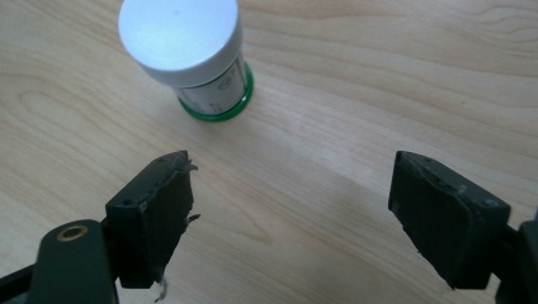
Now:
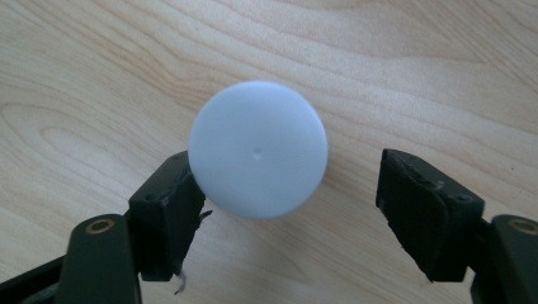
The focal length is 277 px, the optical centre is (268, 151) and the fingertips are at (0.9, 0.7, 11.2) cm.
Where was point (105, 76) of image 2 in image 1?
[85, 48]
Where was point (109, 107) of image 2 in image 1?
[84, 71]
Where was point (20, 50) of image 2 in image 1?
[21, 34]
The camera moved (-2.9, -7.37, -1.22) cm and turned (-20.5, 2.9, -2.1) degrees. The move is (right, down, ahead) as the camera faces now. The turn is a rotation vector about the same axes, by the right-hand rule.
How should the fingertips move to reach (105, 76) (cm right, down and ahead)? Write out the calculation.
Match in image 1: (85, 48)
Lens distortion: small
Without the rotation = (85, 48) rotated by (20.5, -2.9, 2.1) degrees = (21, -107)
Parallax in y = -107 − 76 = -183 px
Pixels from centre = -107 − 151 = -258 px
Depth = (focal length × move down − pixels from centre × move ahead) / parallax = (277 × (-7.37) − (-258) × (-1.22)) / (-183) = (-2041.49 − 314.76) / (-183) = -2356.25 / (-183) = 12.9 cm
Right of the camera = (x − centre x) × depth / focal length = (105 − 268) × 12.9 / 277 = -7.6 cm
Down from the camera = (y − centre y) × depth / focal length = (76 − 151) × 12.9 / 277 = -3.5 cm
Offset = (right, down, depth) − fingertips = (-7.6, -3.5, 12.9) − (0.9, 0.7, 11.2) = (-8.5, -4.2, 1.7) cm
Between the fingers? no
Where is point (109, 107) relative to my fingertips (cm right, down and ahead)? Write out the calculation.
Match in image 1: (84, 71)
Lens distortion: small
Without the rotation = (84, 71) rotated by (20.5, -2.9, 2.1) degrees = (27, -71)
Parallax in y = -71 − 107 = -178 px
Pixels from centre = -71 − 151 = -222 px
Depth = (focal length × move down − pixels from centre × move ahead) / parallax = (277 × (-7.37) − (-222) × (-1.22)) / (-178) = (-2041.49 − 270.84) / (-178) = -2312.33 / (-178) = 13.0 cm
Right of the camera = (x − centre x) × depth / focal length = (109 − 268) × 13.0 / 277 = -7.5 cm
Down from the camera = (y − centre y) × depth / focal length = (107 − 151) × 13.0 / 277 = -2.1 cm
Offset = (right, down, depth) − fingertips = (-7.5, -2.1, 13.0) − (0.9, 0.7, 11.2) = (-8.4, -2.8, 1.8) cm
Between the fingers? no
